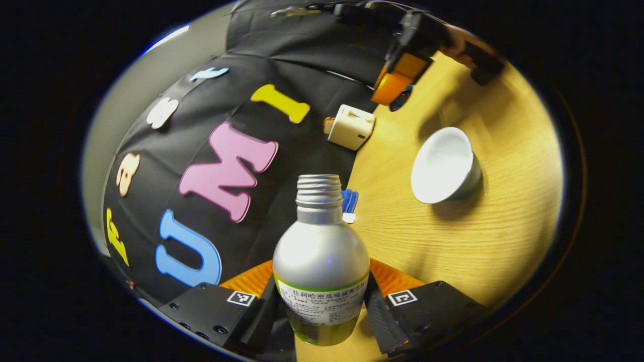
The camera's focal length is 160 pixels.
Prompt: For point (448, 170) and point (204, 237), whose distance to the camera is larger?
Response: point (204, 237)

Prompt: For point (311, 139) and point (287, 208), whose distance to the camera is larger?
Response: point (311, 139)

Prompt: For point (235, 135) and point (318, 139), whose distance to the camera is larger?
Response: point (318, 139)

Prompt: At what distance from the camera does point (434, 262) appear, in inches? Number only.
Response: 4.3

Prompt: Find the real distance, not the image one, between point (434, 262) and point (448, 170). Answer in inches. Number only.
Response: 4.0

